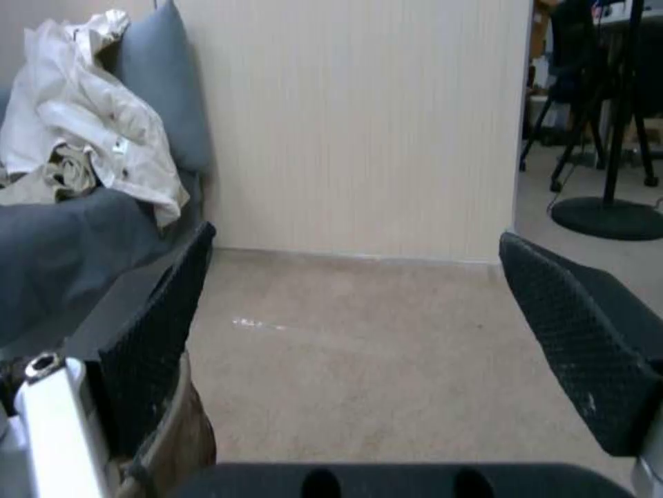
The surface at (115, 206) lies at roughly 993 mm from the camera.
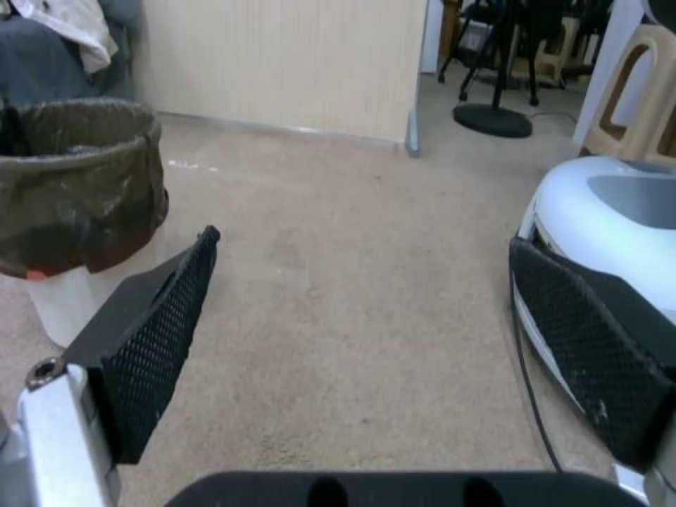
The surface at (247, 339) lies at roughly 592 mm from the camera.
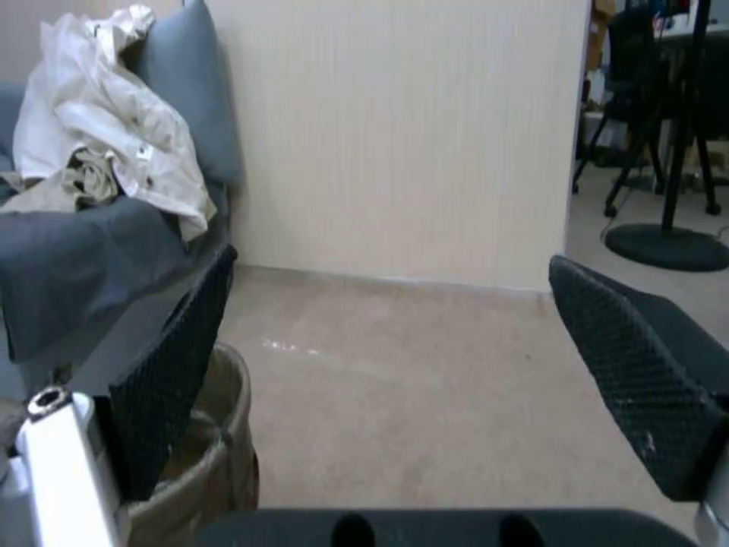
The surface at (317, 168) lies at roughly 1299 mm from the camera.
